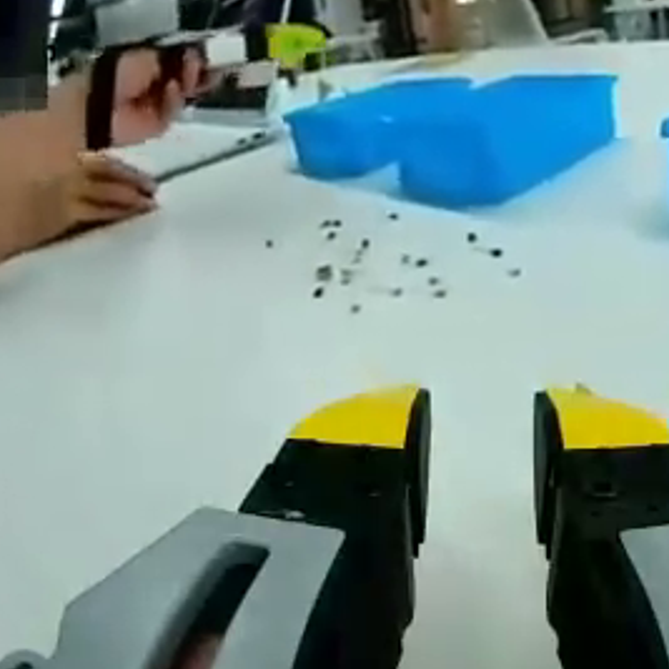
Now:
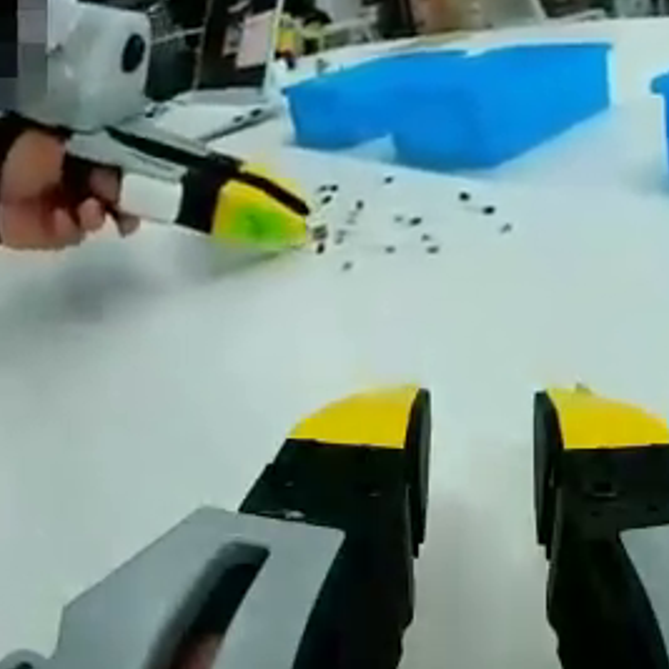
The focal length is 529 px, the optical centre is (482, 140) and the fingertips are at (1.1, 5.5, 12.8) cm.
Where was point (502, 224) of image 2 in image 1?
[510, 268]
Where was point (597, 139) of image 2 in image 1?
[603, 174]
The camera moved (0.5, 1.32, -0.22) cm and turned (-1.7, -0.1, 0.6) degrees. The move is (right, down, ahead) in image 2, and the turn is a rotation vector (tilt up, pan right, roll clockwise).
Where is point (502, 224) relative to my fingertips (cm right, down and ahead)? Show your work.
Same point in image 1: (510, 268)
Lens distortion: too large to triangulate
Depth by eye ≈ 26.2 cm
Right of the camera = (x − centre x) × depth / focal length = (502 − 482) × 26.2 / 529 = 1.0 cm
Down from the camera = (y − centre y) × depth / focal length = (224 − 140) × 26.2 / 529 = 4.2 cm
Offset = (right, down, depth) − fingertips = (1.0, 4.2, 26.2) − (1.1, 5.5, 12.8) = (-0.1, -1.3, 13.4) cm
Would the fingertips close on that exact spot? no
